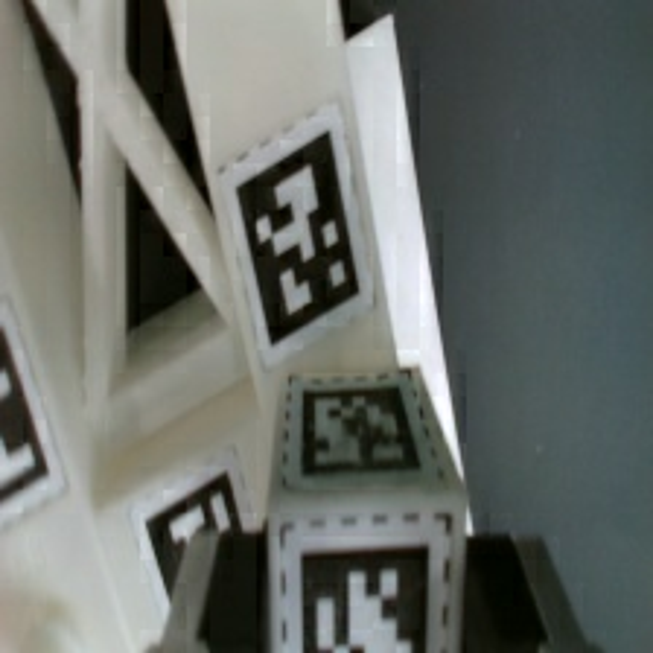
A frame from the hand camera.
Between the point at x=497, y=427 and the point at x=109, y=287, the one more in the foreground is the point at x=109, y=287.
Between the point at x=220, y=94 and the point at x=587, y=74, the one that comes first in depth is the point at x=220, y=94.
The straight-line distance between the point at x=106, y=30 and the point at x=220, y=94 is 2.8 cm.
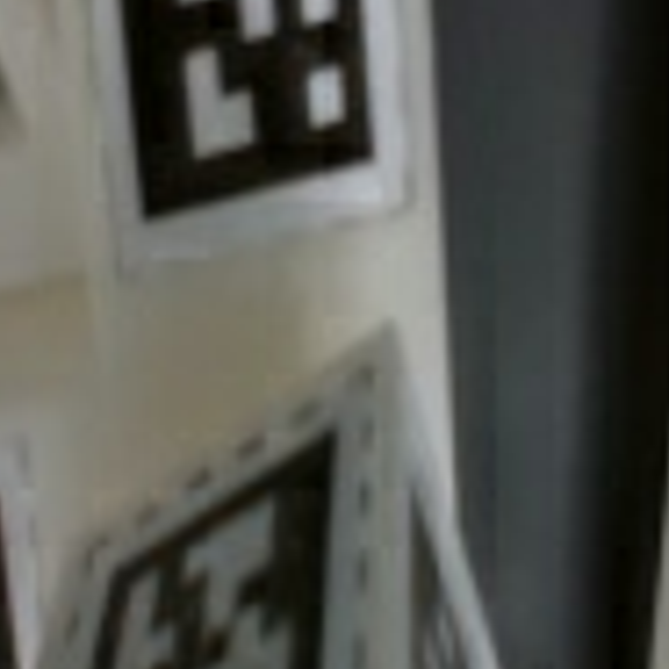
Between the point at x=550, y=377 and the point at x=10, y=154, the one more in the foreground is the point at x=10, y=154.
Between the point at x=406, y=226 and the point at x=521, y=82, the one that comes first in depth is the point at x=406, y=226.
The straight-line distance between the point at x=10, y=154 and the point at x=348, y=463 is 3.8 cm.
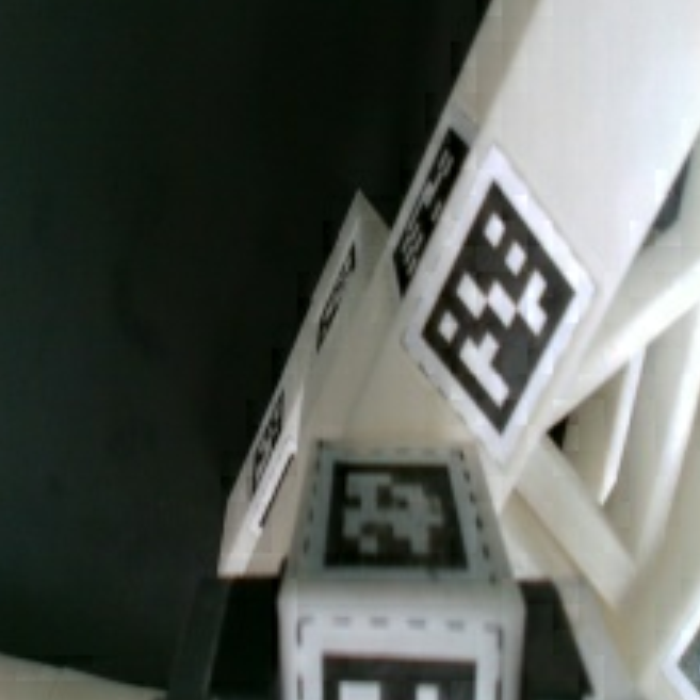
Between the point at x=375, y=413 and the point at x=39, y=554, the one more in the foreground is the point at x=375, y=413.
Between the point at x=65, y=401 and the point at x=350, y=238, the one that comes first in depth is the point at x=350, y=238.
The straight-line distance between the point at x=39, y=554 and the point at x=401, y=535 is 20.2 cm.
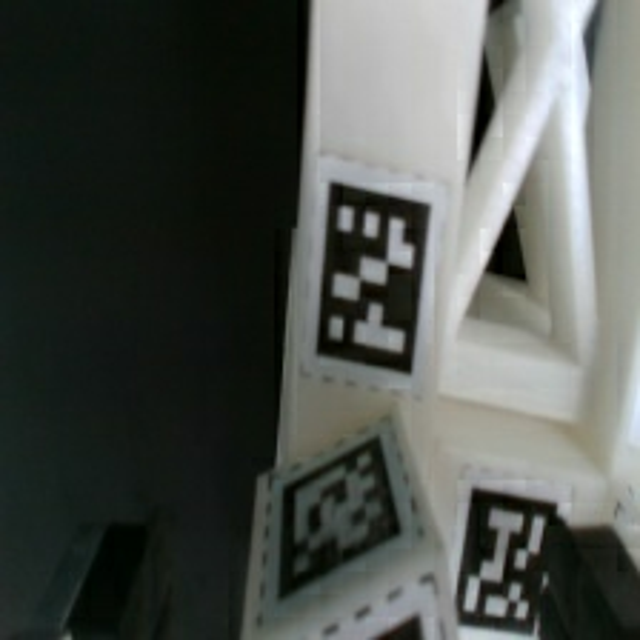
Between the point at x=101, y=158 and the point at x=361, y=121, the one more in the foreground is the point at x=361, y=121.
Between the point at x=7, y=112 and the point at x=587, y=501, the one that comes first in depth is the point at x=587, y=501.
The straight-line distance between the point at x=190, y=564 and the point at x=361, y=121 is 16.4 cm.
